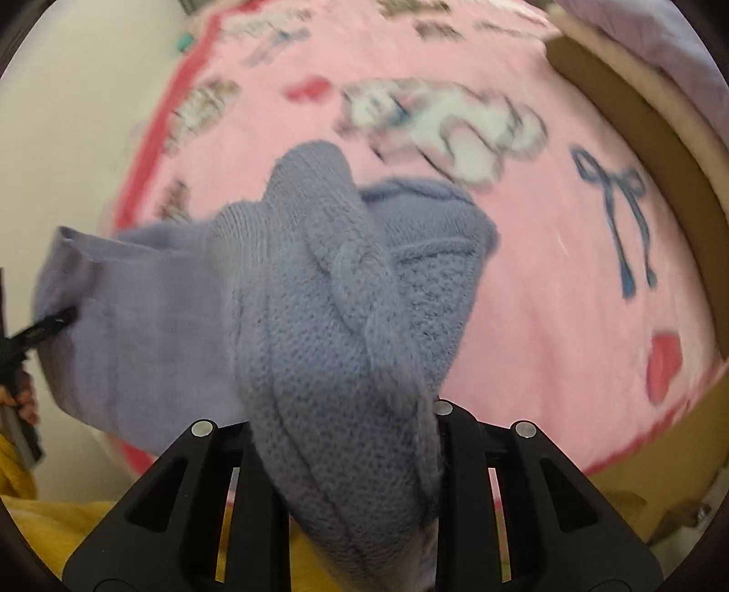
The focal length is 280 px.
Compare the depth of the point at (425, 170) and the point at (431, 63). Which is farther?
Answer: point at (431, 63)
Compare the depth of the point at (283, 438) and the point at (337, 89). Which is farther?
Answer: point at (337, 89)
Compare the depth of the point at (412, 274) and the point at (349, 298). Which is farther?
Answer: point at (412, 274)
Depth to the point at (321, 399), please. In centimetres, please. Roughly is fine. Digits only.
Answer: 6
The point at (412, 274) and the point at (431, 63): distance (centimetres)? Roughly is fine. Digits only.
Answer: 42
